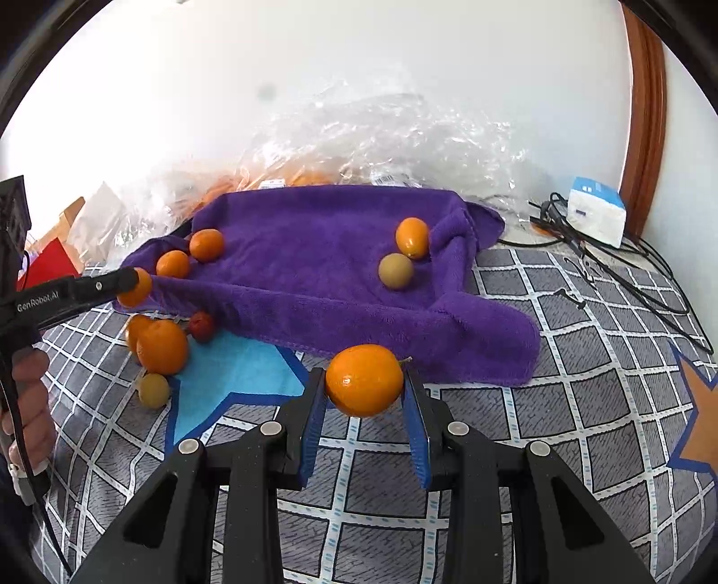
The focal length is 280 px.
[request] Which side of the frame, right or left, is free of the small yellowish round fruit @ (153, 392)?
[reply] right
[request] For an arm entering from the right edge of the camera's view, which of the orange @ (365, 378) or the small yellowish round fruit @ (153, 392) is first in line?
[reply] the orange
